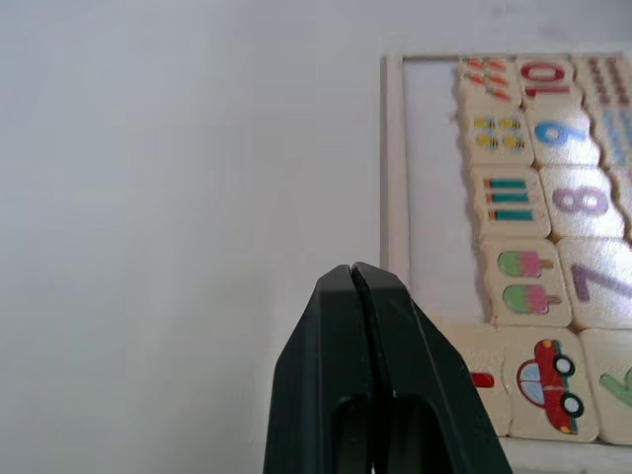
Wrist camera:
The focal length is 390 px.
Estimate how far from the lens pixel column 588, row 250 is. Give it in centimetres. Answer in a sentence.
From where the picture was taken, pixel column 588, row 250 is about 14.8 cm away.
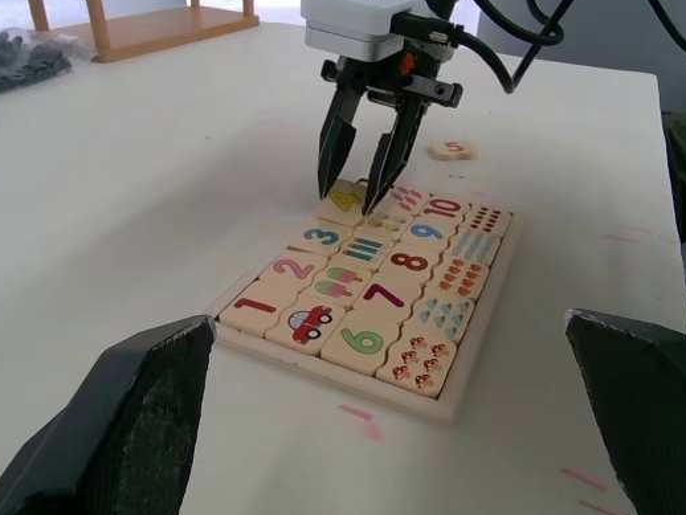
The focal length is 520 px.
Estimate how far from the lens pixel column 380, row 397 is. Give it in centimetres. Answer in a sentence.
From where the picture was taken, pixel column 380, row 397 is about 21.6 cm away.
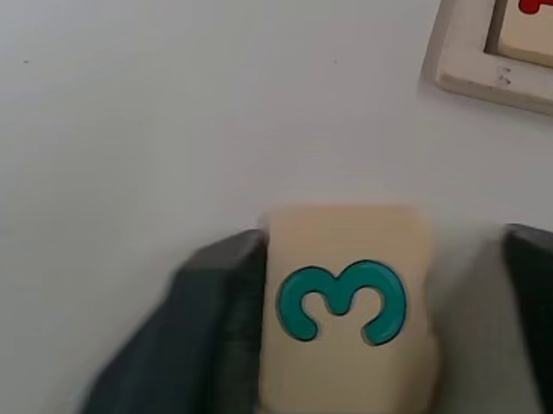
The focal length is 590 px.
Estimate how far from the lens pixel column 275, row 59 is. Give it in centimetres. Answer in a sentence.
From where the picture was taken, pixel column 275, row 59 is about 12.2 cm away.
